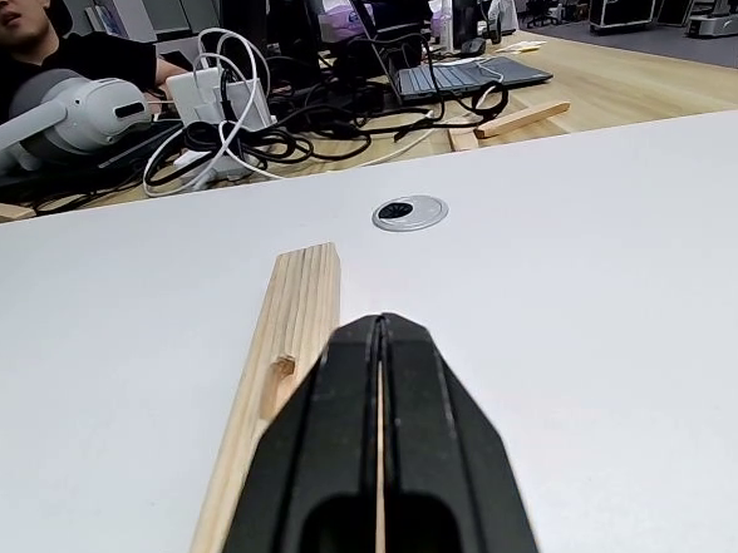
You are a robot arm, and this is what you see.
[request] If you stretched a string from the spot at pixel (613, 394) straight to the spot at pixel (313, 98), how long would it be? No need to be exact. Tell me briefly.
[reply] Around 69 centimetres.
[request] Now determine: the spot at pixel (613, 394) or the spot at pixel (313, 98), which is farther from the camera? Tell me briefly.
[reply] The spot at pixel (313, 98) is further away.
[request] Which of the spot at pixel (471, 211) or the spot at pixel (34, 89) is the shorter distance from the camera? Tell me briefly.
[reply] The spot at pixel (471, 211), by the look of it.
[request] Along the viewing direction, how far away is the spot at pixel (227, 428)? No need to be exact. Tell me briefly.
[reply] Somewhere near 13 centimetres.
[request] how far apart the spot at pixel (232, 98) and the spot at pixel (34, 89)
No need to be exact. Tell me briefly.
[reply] The distance is about 27 centimetres.
